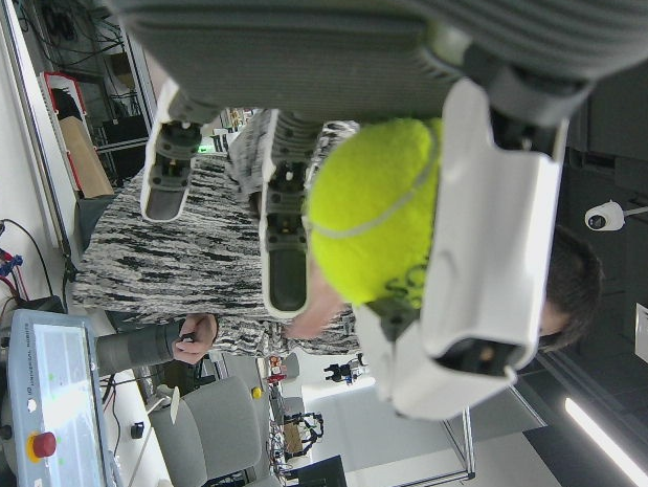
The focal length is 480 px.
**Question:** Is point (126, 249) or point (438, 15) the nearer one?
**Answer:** Point (438, 15)

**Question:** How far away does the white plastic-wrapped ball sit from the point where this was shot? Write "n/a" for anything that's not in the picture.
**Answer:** n/a

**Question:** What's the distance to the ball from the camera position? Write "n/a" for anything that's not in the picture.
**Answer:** About 10.8 centimetres

